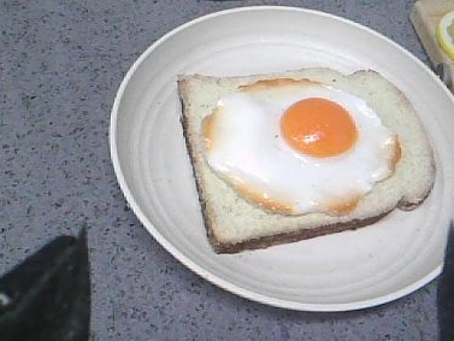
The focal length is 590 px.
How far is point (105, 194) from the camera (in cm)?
30.2
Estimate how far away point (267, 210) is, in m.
0.288
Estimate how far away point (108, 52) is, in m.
0.364
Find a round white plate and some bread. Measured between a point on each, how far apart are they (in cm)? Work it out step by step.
Round white plate: at (375, 264), depth: about 29.5 cm
Bread: at (239, 225), depth: about 28.3 cm
Difference across the image: about 7.1 cm
Depth difference = 29.5 - 28.3 = 1.2 cm
Total distance = sqrt(difference across the image^2 + depth difference^2) = sqrt(7.1^2 + 1.2^2) = 7.2 cm
